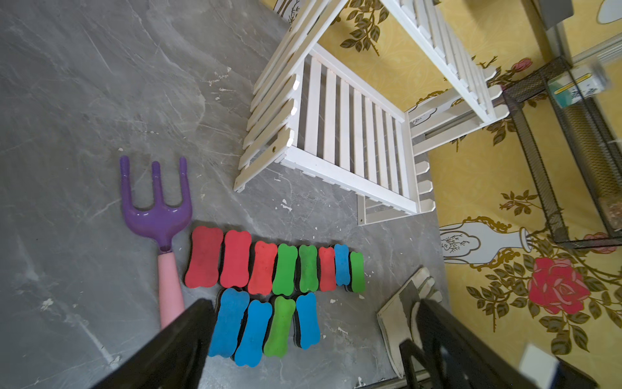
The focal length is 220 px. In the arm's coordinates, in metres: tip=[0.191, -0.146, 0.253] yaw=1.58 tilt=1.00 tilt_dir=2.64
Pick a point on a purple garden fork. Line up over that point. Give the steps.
Purple garden fork: pixel (156, 223)
Spot straight below the gripper: (200, 288)
Offset right in the image ≈ -0.059 m
Offset up in the image ≈ 0.071 m
Image right, in the arm's axes = (cos(yaw), sin(yaw)) = (cos(1.58), sin(1.58)) = (-0.009, 1.000)
Image up, in the arm's axes = (-sin(yaw), cos(yaw)) = (-1.000, -0.009)
Move = offset right · image right + offset up · image up = -0.059 · (-0.009, 1.000) + 0.071 · (-1.000, -0.009) = (-0.070, -0.060) m
Goal = tip + move = (0.191, -0.146) + (-0.070, -0.060) = (0.121, -0.206) m
Distance to move = √((-0.070)² + (-0.060)²) = 0.092 m
Lined up before the move (within 0.02 m)? 0.092 ≥ 0.02, so no
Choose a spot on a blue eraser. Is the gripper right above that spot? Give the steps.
Blue eraser: pixel (234, 300)
Spot straight below the gripper: (200, 288)
Offset right in the image ≈ 0.044 m
Offset up in the image ≈ -0.016 m
Image right, in the arm's axes = (cos(yaw), sin(yaw)) = (cos(1.58), sin(1.58)) = (-0.009, 1.000)
Image up, in the arm's axes = (-sin(yaw), cos(yaw)) = (-1.000, -0.009)
Move = offset right · image right + offset up · image up = 0.044 · (-0.009, 1.000) + (-0.016) · (-1.000, -0.009) = (0.016, 0.044) m
Goal = tip + move = (0.191, -0.146) + (0.016, 0.044) = (0.207, -0.102) m
Distance to move = √(0.016² + 0.044²) = 0.047 m
Lined up (within 0.02 m)? 0.047 ≥ 0.02, so no
